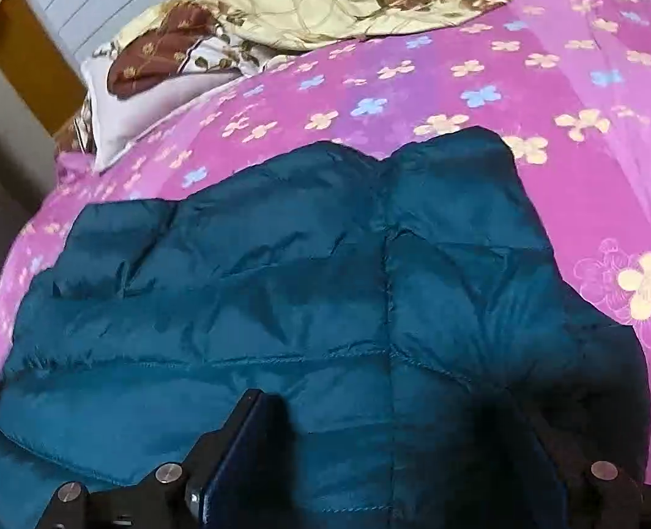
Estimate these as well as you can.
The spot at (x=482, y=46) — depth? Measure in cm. roughly 36.7 cm
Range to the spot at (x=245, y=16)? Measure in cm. roughly 69.1 cm
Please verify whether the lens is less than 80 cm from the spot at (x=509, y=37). yep
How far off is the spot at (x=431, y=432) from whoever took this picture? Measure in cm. roughly 10.5 cm
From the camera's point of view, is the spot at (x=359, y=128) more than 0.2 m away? yep
